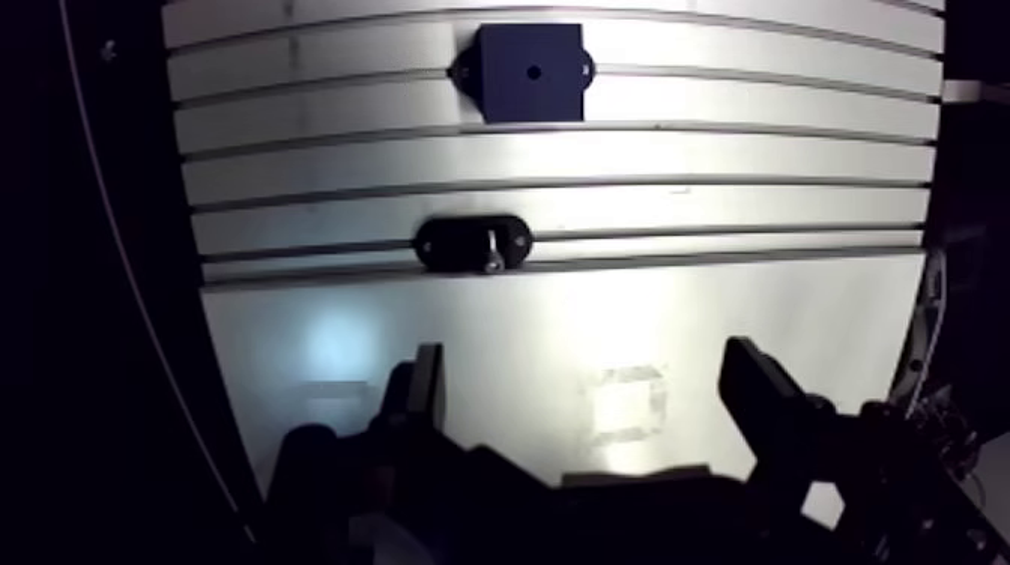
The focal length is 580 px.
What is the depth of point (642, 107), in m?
0.475
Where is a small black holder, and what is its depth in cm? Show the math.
Position in the image: (451, 238)
Edge pixels: (411, 247), (534, 241)
Apparent size = sqrt((534 - 411)^2 + (247 - 241)^2) = 123 px
Physical size ≈ 10.9 cm
Distance from the camera = focal length * physical size / apparent size = 580 * 10.9 / 123 = 51.4 cm
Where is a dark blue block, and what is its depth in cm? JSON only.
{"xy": [550, 92], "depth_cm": 40.1}
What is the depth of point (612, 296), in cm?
53.7
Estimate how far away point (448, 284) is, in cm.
52.3
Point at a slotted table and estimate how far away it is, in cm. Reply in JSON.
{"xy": [722, 164], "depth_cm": 49.8}
